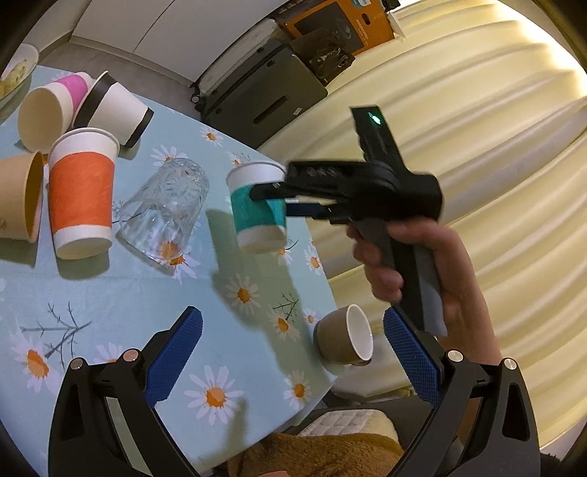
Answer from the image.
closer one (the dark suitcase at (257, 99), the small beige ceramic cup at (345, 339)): small beige ceramic cup
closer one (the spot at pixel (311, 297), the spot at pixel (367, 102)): spot at pixel (311, 297)
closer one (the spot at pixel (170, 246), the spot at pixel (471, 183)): spot at pixel (170, 246)
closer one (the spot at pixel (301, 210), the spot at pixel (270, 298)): spot at pixel (301, 210)
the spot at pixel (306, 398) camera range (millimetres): 274
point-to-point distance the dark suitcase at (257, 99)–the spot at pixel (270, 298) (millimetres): 1017
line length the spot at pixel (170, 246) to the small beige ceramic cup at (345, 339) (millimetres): 268
